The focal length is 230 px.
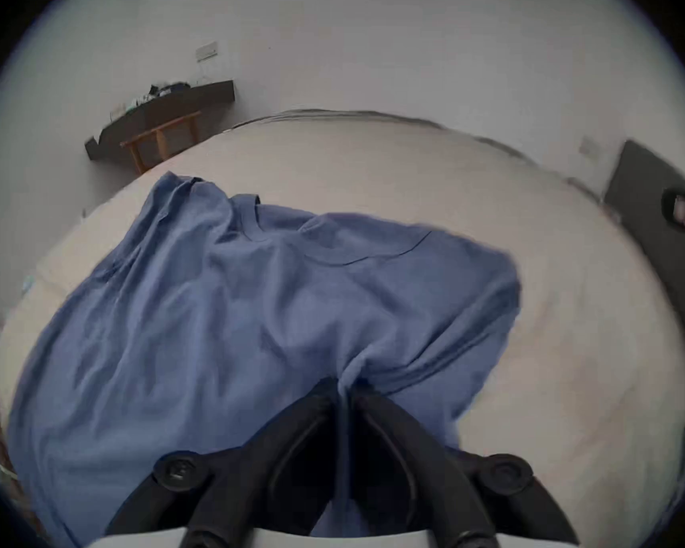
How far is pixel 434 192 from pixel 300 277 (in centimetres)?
25.4

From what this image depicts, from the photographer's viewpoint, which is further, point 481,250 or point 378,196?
point 378,196

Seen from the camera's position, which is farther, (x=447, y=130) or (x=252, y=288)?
(x=447, y=130)

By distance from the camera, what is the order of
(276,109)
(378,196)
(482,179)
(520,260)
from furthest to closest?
(276,109) → (482,179) → (378,196) → (520,260)

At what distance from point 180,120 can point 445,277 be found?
3.842 ft

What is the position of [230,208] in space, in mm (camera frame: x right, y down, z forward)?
(-115, -68, 210)

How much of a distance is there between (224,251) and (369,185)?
21.9 centimetres

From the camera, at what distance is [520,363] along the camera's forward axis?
0.125 metres

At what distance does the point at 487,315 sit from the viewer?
0.481 ft

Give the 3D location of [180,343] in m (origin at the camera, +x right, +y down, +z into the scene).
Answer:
(-0.114, 0.048, 0.128)

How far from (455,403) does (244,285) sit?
6.49 inches

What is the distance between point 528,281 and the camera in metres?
0.191

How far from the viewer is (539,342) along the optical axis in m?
0.136

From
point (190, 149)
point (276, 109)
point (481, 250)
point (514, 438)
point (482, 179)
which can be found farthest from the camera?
point (276, 109)

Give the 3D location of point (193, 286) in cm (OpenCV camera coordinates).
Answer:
(-12.1, 0.9, 15.8)

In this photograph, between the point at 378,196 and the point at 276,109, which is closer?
the point at 378,196

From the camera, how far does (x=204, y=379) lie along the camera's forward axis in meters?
0.111

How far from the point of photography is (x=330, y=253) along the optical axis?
0.185 metres

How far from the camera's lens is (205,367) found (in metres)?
0.116

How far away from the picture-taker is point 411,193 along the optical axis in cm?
30.1

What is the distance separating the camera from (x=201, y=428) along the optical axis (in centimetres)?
9.3

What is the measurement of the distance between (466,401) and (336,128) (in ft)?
2.429

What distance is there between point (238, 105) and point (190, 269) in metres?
1.364
